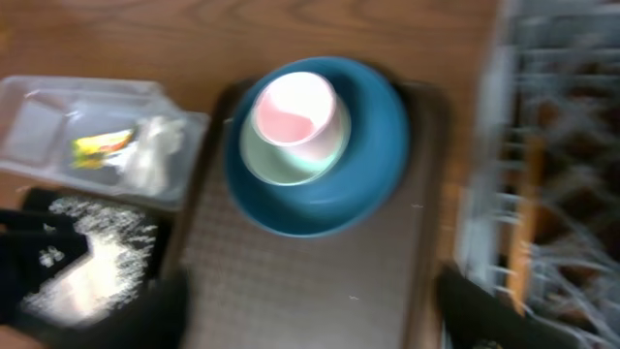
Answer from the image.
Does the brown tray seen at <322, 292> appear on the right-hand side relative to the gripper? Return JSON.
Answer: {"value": true}
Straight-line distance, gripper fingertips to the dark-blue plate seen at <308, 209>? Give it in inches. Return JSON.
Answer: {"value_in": 10}
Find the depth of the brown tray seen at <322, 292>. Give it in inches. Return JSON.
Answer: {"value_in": 13}
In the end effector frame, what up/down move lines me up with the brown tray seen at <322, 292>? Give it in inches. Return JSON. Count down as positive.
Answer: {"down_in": 7}
